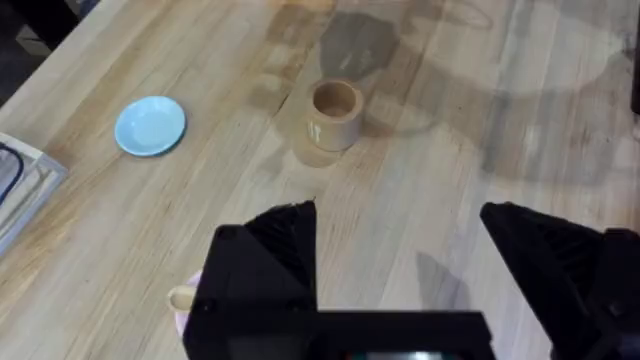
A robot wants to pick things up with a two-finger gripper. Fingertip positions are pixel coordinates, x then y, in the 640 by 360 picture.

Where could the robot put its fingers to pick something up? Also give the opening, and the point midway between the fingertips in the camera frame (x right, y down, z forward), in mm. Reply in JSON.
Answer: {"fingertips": [[297, 115], [370, 117]], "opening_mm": 79, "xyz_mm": [18, -72, 392]}

